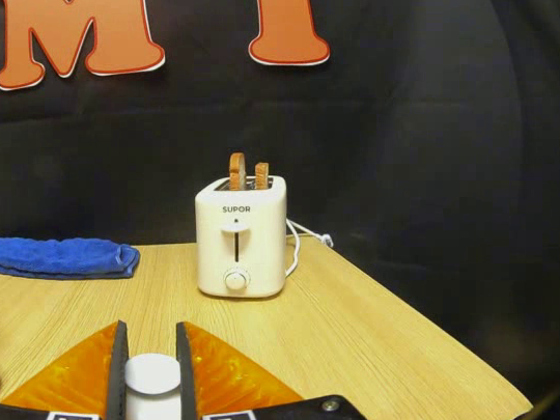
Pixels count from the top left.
[INFO] the surface at x=177, y=309 distance to camera: 417 millimeters
[INFO] more distant: the white teacup lid at x=152, y=372 or the folded blue cloth at x=50, y=257: the folded blue cloth
[INFO] distance from the folded blue cloth at x=50, y=257 to the surface at x=361, y=60: 746 millimeters
